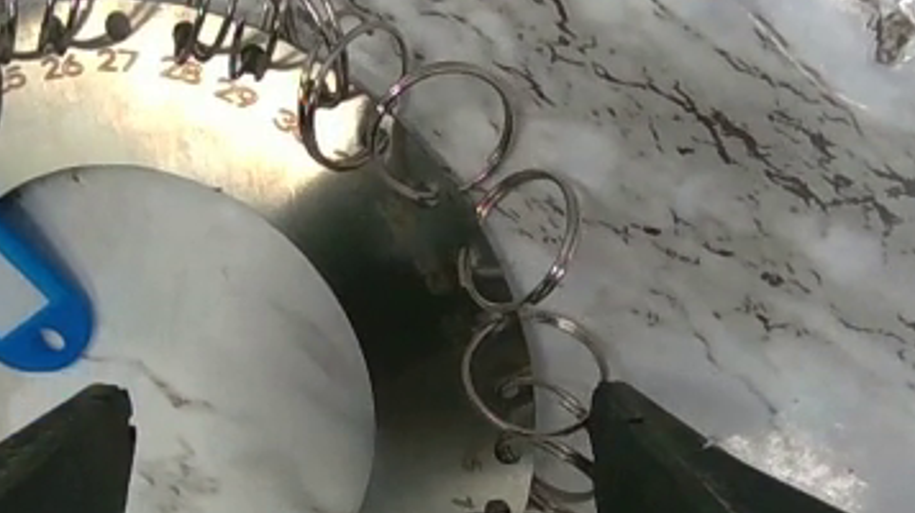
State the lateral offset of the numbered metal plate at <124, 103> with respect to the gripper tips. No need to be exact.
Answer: Left 0.04 meters.
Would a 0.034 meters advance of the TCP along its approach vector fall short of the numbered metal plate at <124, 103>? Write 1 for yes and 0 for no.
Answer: 1
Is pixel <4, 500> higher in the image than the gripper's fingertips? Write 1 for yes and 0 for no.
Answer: 0.
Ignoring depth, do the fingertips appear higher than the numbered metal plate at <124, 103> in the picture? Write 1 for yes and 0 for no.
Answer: 0.
